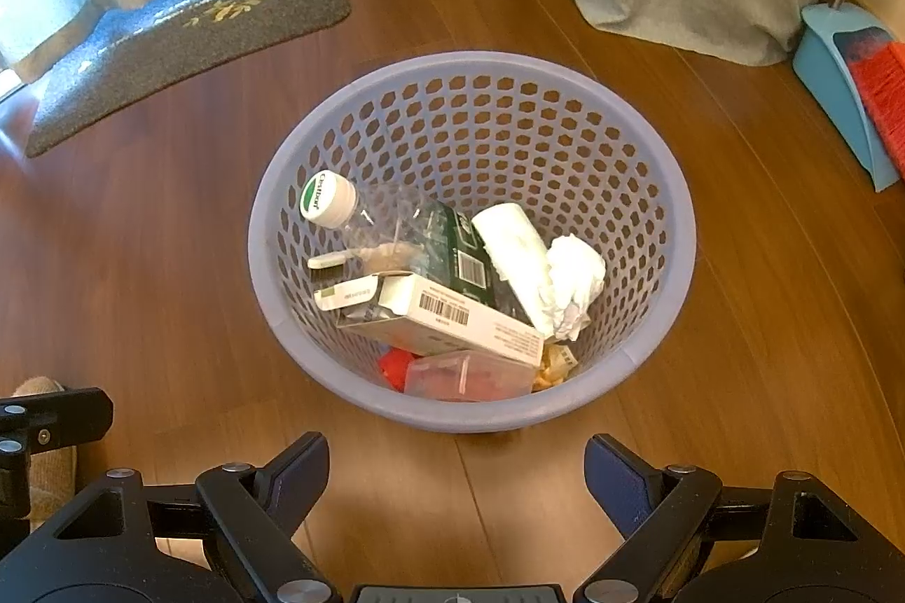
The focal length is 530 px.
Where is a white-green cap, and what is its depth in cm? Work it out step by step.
Position in the image: (327, 203)
Opposite edges: (316, 223), (340, 175)
Apparent span = sqrt((340 - 316)^2 + (223 - 175)^2) = 54 px
Physical span ≈ 2.9 cm
Depth = focal length * physical span / apparent span = 530 * 2.9 / 54 = 28.5 cm
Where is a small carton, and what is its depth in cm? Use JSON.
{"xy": [405, 310], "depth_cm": 26.7}
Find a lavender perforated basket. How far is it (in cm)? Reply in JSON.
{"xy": [483, 130], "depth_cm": 34.9}
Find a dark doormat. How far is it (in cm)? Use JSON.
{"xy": [211, 19], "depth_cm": 68.9}
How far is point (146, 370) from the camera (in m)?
0.47
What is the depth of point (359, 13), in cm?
65.7
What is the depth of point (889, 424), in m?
0.39
